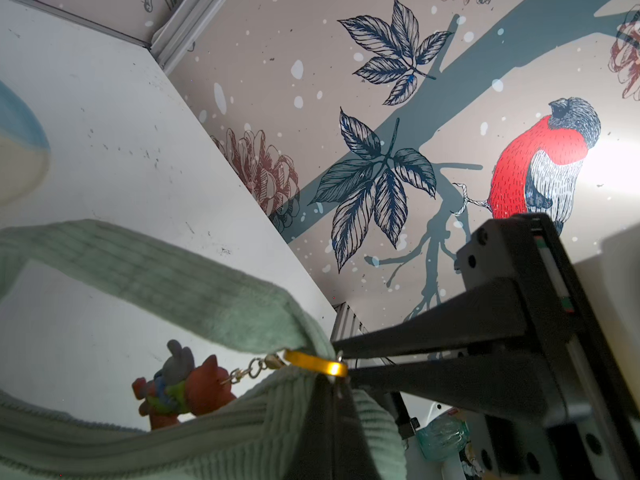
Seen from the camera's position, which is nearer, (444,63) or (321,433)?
(321,433)

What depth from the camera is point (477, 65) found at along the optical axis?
50.9cm

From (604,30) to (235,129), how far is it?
759mm

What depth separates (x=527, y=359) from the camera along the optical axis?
9.1 centimetres

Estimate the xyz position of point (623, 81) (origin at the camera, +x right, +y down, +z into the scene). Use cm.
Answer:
(55.8, -27.3, 46.1)

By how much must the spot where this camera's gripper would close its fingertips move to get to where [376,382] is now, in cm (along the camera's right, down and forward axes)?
(1.7, 0.3, 0.8)

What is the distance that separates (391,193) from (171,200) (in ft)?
1.483

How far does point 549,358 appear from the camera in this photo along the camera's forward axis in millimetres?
89

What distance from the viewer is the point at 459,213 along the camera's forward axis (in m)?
0.608

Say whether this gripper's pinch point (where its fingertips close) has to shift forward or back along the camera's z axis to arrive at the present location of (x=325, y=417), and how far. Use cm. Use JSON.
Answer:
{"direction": "back", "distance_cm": 2.1}

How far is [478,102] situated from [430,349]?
1.939 ft

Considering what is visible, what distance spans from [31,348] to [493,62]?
2.478ft

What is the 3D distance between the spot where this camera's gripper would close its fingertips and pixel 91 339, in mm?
289

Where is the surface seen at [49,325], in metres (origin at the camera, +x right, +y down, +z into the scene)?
(-0.241, 0.071, 0.255)

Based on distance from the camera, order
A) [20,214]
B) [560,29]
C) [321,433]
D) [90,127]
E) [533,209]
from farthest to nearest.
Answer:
[533,209]
[560,29]
[90,127]
[20,214]
[321,433]

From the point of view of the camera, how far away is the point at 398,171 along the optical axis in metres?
0.612

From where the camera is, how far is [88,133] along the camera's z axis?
382 millimetres

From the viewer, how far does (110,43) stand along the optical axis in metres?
0.509

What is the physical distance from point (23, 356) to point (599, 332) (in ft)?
1.232

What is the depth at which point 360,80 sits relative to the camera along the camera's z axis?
57.2 centimetres

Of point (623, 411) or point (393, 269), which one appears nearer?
point (623, 411)

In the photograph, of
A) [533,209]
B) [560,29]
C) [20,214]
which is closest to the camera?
[20,214]

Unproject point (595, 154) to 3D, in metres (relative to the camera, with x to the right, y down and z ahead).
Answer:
(0.551, -0.160, 0.506)

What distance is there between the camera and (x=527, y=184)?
21.80 inches

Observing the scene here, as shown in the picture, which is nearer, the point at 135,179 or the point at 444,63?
the point at 135,179

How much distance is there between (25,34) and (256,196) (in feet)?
1.448

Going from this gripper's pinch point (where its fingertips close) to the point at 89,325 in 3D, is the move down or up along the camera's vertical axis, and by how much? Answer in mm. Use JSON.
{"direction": "down", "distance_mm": 29}
